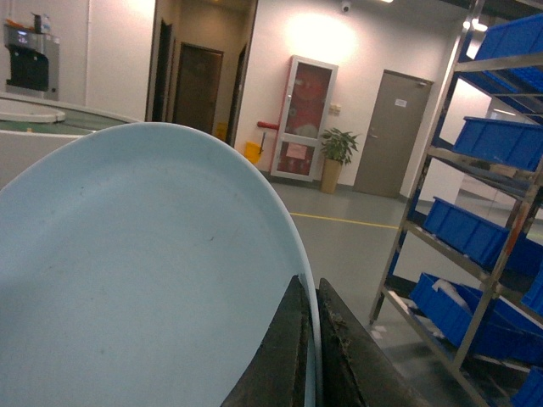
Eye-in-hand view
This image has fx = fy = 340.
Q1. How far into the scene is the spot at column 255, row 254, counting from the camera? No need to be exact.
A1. That's 12 centimetres.

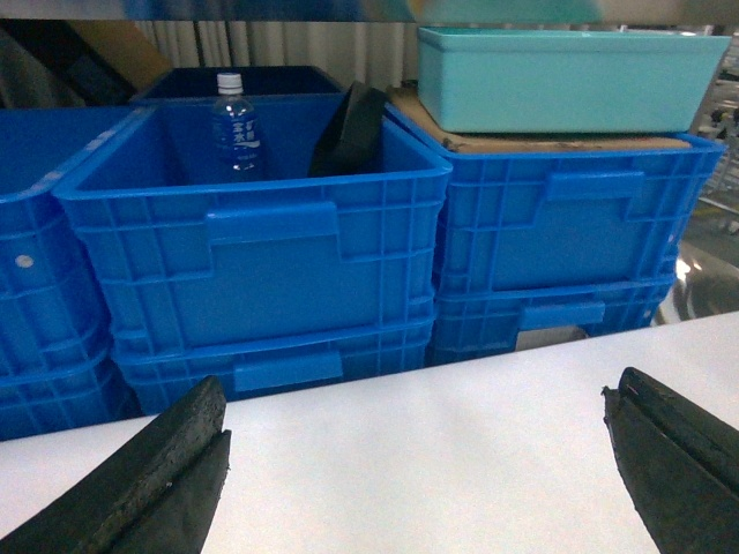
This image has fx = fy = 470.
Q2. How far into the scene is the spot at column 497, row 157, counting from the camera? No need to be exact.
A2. That's 45 centimetres.

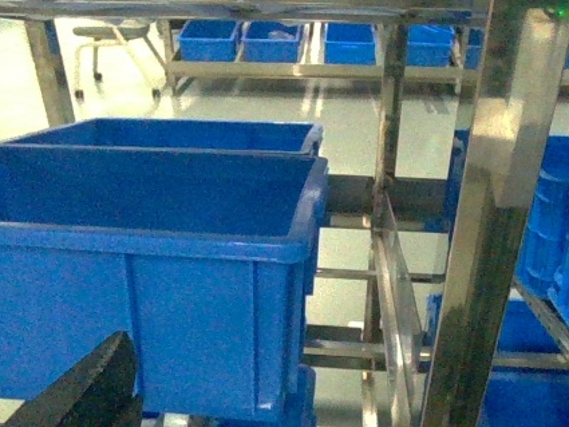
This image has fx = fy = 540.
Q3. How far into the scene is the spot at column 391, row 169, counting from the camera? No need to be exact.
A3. That's 107 centimetres.

